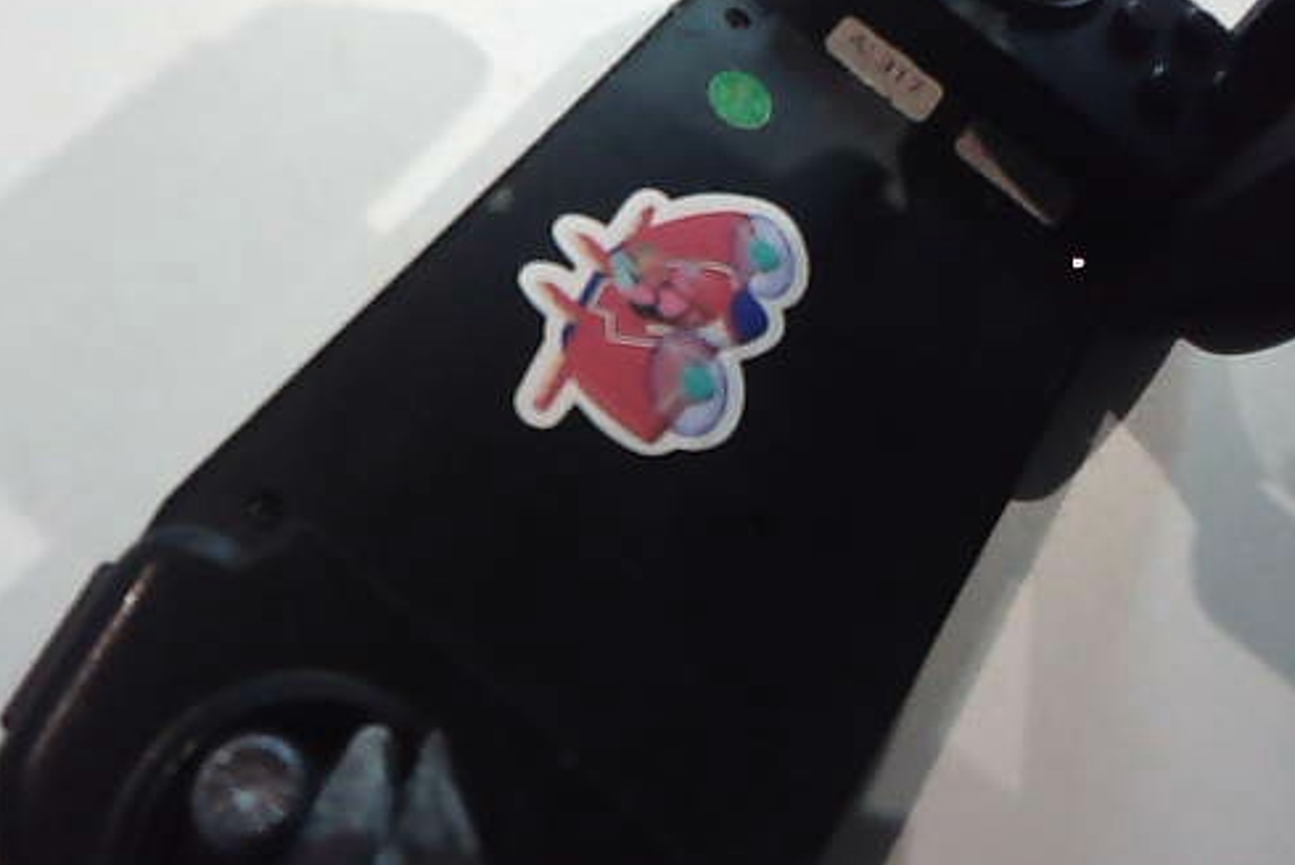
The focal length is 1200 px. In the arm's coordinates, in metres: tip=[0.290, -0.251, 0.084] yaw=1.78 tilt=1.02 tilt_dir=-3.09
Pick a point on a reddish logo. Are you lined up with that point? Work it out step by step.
Reddish logo: pixel (672, 292)
Spot straight below the gripper: (314, 848)
Error right in the image ≈ 0.038 m
Error up in the image ≈ 0.067 m
Image right, in the arm's axes = (cos(yaw), sin(yaw)) = (cos(1.78), sin(1.78)) = (-0.208, 0.978)
Image up, in the arm's axes = (-sin(yaw), cos(yaw)) = (-0.978, -0.208)
Move = error right × image right + error up × image up = 0.038 × (-0.208, 0.978) + 0.067 × (-0.978, -0.208) = (-0.073, 0.023) m
Target = tip + move = (0.290, -0.251) + (-0.073, 0.023) = (0.217, -0.228) m
Distance to move = √((-0.073)² + 0.023²) = 0.077 m
Lined up (within 0.02 m)? 0.077 ≥ 0.02, so no
